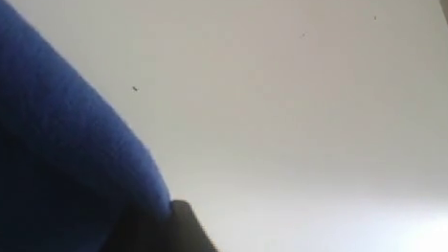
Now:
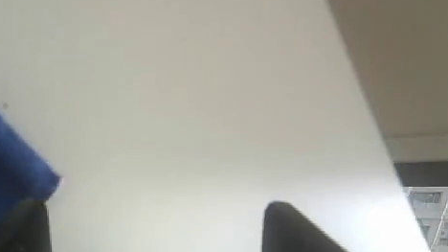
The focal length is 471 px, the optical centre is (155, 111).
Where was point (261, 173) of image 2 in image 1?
[380, 187]
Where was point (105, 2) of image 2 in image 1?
out of view
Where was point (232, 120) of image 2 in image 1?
[356, 124]
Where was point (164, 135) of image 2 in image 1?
[288, 135]
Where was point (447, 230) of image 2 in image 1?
out of view
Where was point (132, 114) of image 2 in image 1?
[259, 108]
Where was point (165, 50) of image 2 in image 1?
[296, 40]
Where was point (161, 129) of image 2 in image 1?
[286, 128]
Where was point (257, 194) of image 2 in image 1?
[374, 210]
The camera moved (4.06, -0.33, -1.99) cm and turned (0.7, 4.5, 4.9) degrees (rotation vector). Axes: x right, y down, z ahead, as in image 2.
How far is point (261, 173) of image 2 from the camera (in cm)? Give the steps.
In image 1: (380, 187)
Lens distortion: small
Corrected for the turn = (380, 187) rotated by (-0.7, -4.5, -4.9) degrees = (342, 173)
Disparity in x = 342 − 261 = 81 px
Pixels from centre = 342 − 155 = 187 px
Depth = (focal length × move right − pixels from centre × move ahead) ÷ disparity = (471 × 4.06 − 187 × (-1.99)) ÷ 81 = (1912.26 − (-372.13)) ÷ 81 = 2284.39 ÷ 81 = 28.2 cm
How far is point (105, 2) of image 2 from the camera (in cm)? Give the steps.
In image 1: out of view, so can't triangulate
Estimated depth ≈ 22.6 cm
